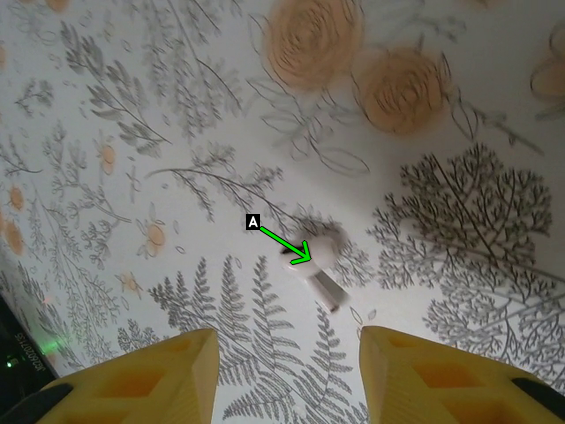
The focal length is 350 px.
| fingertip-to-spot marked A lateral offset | 0.8 cm to the right. |
